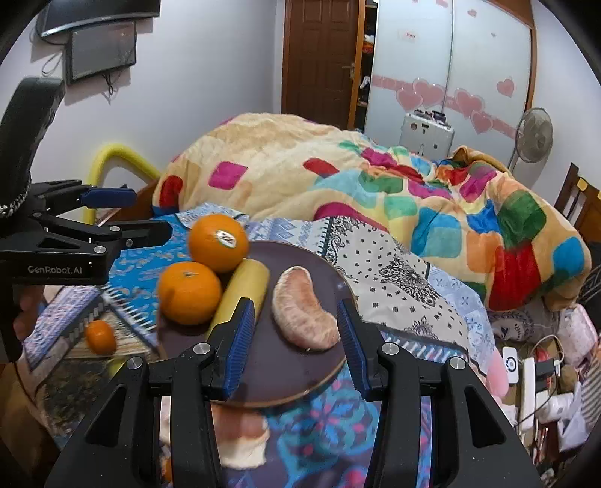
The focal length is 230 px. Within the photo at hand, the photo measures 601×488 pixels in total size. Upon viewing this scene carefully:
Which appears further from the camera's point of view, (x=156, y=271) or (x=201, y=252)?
(x=156, y=271)

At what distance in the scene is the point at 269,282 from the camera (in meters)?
0.249

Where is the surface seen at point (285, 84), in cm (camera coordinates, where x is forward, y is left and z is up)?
(216.4, 9.6, 186.8)

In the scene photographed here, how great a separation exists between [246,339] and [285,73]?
2.813 m

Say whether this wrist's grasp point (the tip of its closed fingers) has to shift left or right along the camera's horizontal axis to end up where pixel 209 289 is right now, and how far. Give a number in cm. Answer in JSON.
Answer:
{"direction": "left", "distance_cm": 7.6}

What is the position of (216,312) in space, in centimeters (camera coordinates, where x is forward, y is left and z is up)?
(19.3, 6.9, -5.6)

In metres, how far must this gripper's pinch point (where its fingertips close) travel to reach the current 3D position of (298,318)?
0.067

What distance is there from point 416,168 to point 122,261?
3.037 feet

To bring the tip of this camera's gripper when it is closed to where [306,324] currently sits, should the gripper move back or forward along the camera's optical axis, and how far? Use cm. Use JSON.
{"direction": "forward", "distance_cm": 5.9}

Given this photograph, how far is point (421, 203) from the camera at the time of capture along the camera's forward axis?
1.514 ft

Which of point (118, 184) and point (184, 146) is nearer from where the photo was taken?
point (118, 184)

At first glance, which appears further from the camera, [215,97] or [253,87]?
[253,87]

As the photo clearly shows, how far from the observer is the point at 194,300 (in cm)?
18.3

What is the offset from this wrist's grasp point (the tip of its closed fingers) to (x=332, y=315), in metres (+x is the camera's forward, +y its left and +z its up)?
(0.084, -0.036, -0.027)

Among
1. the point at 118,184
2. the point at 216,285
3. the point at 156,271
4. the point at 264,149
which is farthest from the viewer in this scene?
the point at 118,184

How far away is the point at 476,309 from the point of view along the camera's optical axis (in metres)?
0.337

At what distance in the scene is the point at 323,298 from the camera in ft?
0.763

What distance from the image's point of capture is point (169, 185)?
0.608 metres

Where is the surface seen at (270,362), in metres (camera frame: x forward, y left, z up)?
(0.180, 0.020, -0.096)

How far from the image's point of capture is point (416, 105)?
1.386 m

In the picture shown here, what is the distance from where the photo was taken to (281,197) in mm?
485

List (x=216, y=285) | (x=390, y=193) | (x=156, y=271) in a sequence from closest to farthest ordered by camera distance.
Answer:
1. (x=216, y=285)
2. (x=156, y=271)
3. (x=390, y=193)

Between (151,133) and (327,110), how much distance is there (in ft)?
6.037

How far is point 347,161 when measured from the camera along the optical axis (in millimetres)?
647

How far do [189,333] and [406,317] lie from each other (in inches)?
8.59

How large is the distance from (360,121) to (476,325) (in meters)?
1.867

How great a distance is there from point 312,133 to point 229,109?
4.516 feet
